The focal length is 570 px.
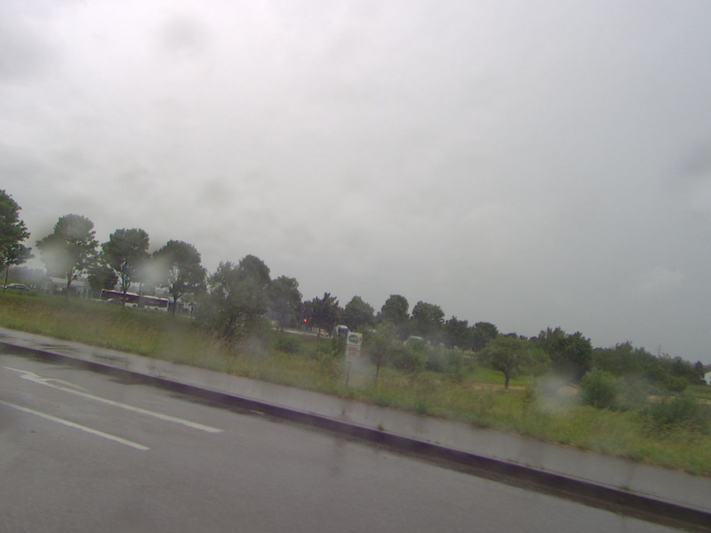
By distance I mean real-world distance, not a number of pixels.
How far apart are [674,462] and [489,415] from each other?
114 inches

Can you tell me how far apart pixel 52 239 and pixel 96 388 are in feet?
193

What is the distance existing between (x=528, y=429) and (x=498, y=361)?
7278 centimetres

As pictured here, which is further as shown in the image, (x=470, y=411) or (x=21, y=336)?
(x=21, y=336)

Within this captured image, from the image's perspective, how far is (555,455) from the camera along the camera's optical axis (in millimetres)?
8172

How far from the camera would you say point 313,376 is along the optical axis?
12.5m

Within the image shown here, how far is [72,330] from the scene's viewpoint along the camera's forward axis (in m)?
15.0

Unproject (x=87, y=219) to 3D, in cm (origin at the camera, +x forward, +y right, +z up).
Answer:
(6197, -3021, 514)

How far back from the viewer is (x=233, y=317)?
147ft

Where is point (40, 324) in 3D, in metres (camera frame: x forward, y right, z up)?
(15.80, -9.24, -1.61)

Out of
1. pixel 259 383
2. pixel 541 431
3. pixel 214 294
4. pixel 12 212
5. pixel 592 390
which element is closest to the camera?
pixel 541 431

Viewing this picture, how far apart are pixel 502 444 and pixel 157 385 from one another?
18.3ft

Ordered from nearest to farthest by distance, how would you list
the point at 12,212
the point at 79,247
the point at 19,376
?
the point at 19,376 < the point at 12,212 < the point at 79,247

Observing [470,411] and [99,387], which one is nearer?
[99,387]

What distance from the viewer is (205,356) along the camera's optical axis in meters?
12.8

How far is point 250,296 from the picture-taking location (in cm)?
4467

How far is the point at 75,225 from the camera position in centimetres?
6126

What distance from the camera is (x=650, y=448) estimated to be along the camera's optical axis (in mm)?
9108

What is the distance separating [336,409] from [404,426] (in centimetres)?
111

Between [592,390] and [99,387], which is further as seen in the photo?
[592,390]

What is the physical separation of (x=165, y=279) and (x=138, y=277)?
7.43 m

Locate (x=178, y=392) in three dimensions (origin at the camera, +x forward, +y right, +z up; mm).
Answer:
(9170, -2956, -2021)

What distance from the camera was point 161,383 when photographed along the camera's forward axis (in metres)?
9.32
